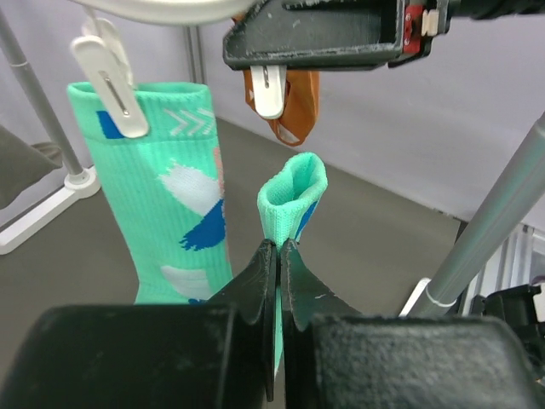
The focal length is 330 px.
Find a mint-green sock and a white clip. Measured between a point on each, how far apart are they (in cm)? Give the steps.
Mint-green sock: pixel (162, 178), depth ≈ 14.4 cm
White clip: pixel (269, 77), depth ≈ 16.4 cm
Gap across the image ≈ 6.9 cm
Depth gap = 16.4 − 14.4 = 2.0 cm
Distance = √(gap across the image² + depth gap²) = √(6.9² + 2.0²) = 7.2 cm
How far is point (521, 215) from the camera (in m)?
0.179
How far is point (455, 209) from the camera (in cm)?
68.2
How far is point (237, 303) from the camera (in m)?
0.080
